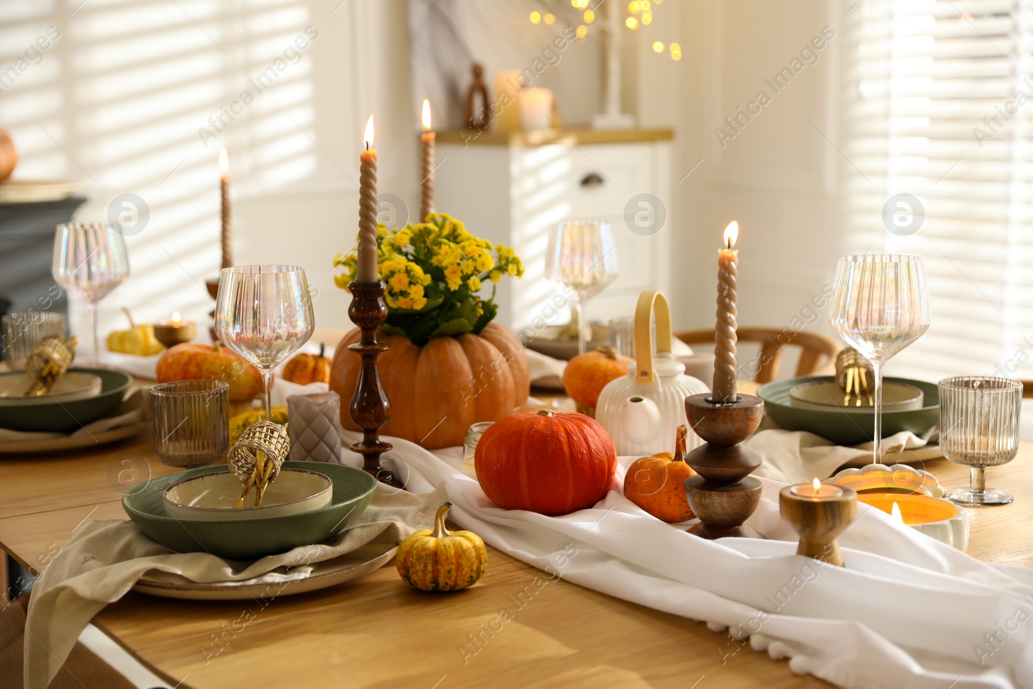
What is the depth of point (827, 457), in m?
1.39
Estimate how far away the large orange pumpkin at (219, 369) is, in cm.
163.1
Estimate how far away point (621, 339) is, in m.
1.78
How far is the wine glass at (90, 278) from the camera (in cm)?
185.0
